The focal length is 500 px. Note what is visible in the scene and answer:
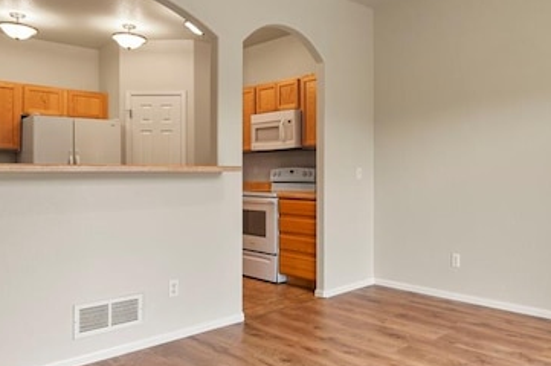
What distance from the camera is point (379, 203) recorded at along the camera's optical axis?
492 centimetres

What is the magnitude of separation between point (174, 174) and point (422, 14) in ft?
8.81

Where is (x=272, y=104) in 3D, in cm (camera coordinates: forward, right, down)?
(587, -1, -92)

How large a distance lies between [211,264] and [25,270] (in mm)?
1203

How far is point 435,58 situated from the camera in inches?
172

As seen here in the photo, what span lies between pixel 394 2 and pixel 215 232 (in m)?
2.79

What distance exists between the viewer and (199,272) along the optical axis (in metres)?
3.71

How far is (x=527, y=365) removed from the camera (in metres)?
2.80

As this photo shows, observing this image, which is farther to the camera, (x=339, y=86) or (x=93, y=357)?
(x=339, y=86)

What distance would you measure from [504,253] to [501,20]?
1.92 m

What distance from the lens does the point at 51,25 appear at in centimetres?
603

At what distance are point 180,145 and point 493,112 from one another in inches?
161

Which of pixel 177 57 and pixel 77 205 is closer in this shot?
pixel 77 205

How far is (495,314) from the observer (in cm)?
380

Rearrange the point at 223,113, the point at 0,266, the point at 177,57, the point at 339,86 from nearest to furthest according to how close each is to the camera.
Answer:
the point at 0,266 → the point at 223,113 → the point at 339,86 → the point at 177,57

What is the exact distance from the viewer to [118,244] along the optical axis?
3338mm

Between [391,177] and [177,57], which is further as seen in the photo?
[177,57]

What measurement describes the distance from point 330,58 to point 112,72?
3504 millimetres

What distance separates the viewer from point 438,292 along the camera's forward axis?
439 centimetres

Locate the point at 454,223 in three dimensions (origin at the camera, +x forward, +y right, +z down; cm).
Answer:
(426, 158, 36)

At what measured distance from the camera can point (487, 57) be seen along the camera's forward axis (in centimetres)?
398

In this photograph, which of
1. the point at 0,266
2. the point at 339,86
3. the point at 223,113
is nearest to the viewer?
the point at 0,266

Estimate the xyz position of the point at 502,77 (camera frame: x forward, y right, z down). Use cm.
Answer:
(388, 186, -87)
